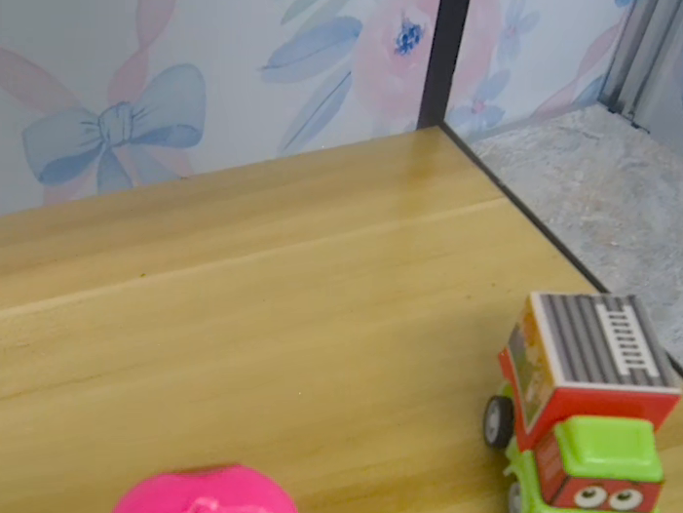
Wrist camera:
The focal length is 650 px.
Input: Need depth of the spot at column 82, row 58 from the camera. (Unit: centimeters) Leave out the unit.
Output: 45.0
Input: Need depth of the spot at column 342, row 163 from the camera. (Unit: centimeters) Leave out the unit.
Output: 27.8
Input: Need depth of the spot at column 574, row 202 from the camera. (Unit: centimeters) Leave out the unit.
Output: 59.2
